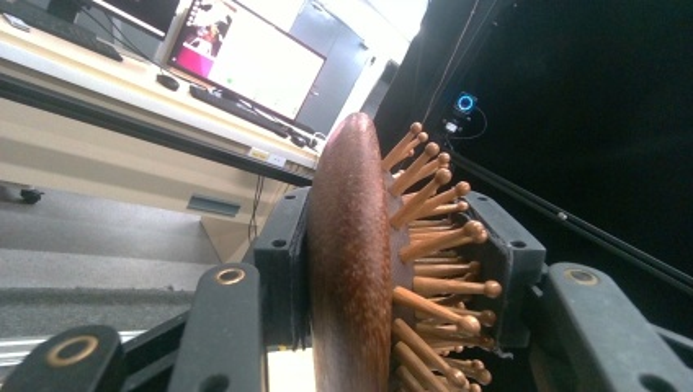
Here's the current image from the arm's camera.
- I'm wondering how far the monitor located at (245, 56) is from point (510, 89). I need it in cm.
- Around 110 cm
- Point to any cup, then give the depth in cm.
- No cup in view, so I can't say.
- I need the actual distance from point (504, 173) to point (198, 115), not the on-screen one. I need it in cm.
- Around 110 cm
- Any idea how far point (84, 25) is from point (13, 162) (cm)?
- Around 66 cm
